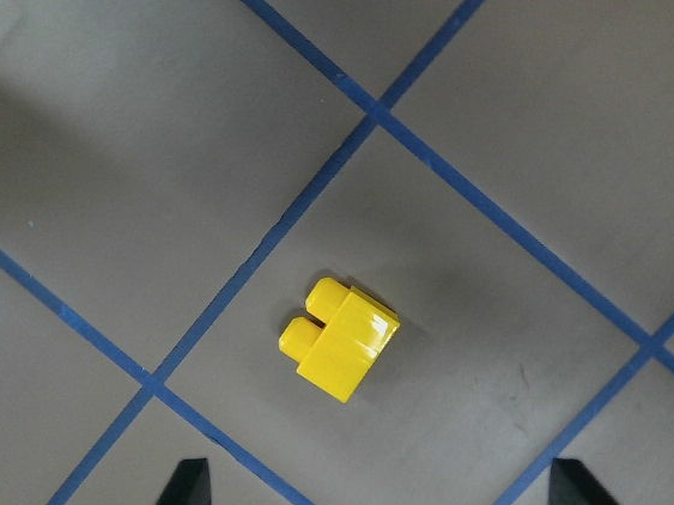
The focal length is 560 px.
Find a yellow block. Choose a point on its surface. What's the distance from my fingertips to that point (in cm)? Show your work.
Where the fingertips would meet: at (382, 469), depth ≈ 16.0 cm
Yellow block: at (334, 354), depth ≈ 34.4 cm
Forward = object depth − fingertip depth = 34.4 − 16.0 = 18.4 cm
Right of the fingertips ≈ -1.5 cm
Down from the fingertips ≈ -0.5 cm
Distance = √(forward² + right² + down²) = √(18.4² + (-1.5)² + (-0.5)²) = 18.5 cm
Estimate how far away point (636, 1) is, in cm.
33.4
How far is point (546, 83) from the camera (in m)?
0.34
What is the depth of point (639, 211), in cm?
34.8
